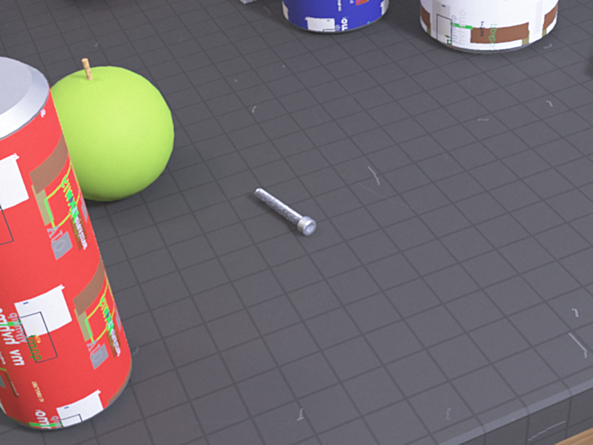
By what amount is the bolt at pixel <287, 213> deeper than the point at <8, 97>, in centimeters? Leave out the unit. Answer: 15.0
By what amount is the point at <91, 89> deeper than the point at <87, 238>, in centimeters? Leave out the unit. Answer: 10.7
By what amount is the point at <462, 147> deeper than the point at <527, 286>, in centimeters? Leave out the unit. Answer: 7.9
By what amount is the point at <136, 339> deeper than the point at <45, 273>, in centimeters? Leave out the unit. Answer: 8.1
